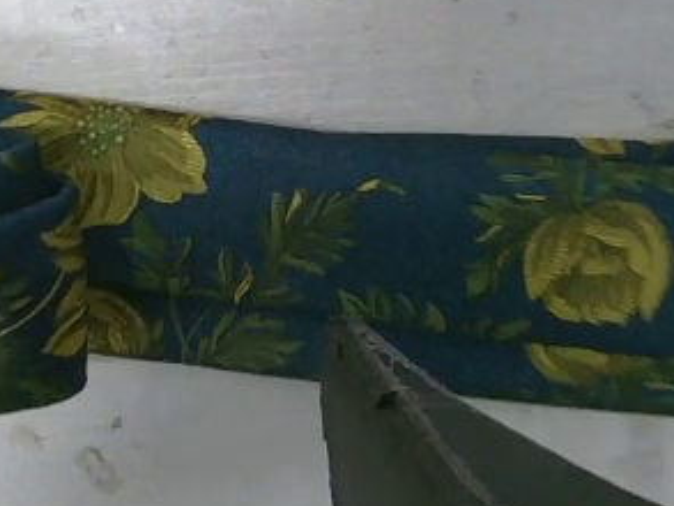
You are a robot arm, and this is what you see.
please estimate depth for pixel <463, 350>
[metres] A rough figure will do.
0.19
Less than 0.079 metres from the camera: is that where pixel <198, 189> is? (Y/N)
N.
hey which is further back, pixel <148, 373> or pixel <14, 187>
pixel <148, 373>
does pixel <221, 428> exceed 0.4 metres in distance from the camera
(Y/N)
N.
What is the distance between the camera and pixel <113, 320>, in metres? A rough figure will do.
0.19
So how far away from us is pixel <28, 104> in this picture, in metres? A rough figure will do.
0.18
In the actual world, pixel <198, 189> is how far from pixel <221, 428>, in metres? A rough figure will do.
0.06
